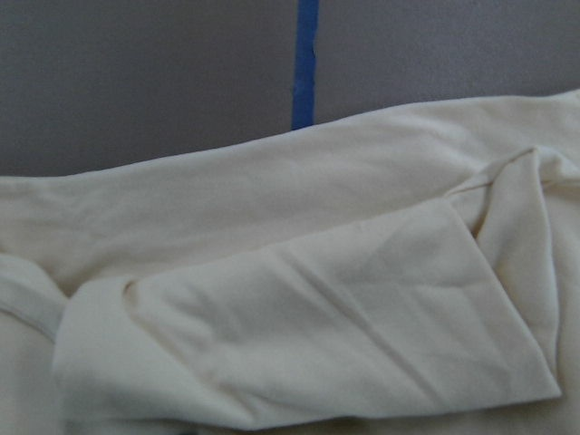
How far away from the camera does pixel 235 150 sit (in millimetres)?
166

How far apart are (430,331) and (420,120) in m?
0.08

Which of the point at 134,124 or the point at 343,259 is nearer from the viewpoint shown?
the point at 343,259

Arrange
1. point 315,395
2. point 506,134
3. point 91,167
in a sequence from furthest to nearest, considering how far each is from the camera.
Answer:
point 91,167 → point 506,134 → point 315,395

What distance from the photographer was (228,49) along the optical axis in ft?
0.66

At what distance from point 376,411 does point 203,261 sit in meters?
0.08

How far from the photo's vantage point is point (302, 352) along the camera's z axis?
5.99 inches

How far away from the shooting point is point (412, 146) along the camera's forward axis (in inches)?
6.67

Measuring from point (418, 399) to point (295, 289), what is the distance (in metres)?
0.06

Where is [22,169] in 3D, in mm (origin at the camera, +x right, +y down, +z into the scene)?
(-126, -22, 196)

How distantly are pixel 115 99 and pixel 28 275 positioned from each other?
91 millimetres

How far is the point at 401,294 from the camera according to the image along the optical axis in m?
0.15

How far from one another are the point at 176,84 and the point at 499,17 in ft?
0.51

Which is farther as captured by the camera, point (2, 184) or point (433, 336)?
point (2, 184)

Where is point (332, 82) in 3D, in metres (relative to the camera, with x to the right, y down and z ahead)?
(0.019, -0.062, 0.194)

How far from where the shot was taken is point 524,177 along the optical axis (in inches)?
6.07

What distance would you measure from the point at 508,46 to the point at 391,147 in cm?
8.0

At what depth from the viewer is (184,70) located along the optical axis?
200mm

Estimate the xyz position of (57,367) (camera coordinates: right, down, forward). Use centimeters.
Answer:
(-7.9, 5.1, 14.2)

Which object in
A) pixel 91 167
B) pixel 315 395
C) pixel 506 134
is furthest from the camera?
pixel 91 167

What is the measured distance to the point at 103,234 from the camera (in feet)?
0.54

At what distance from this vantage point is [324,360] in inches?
5.96
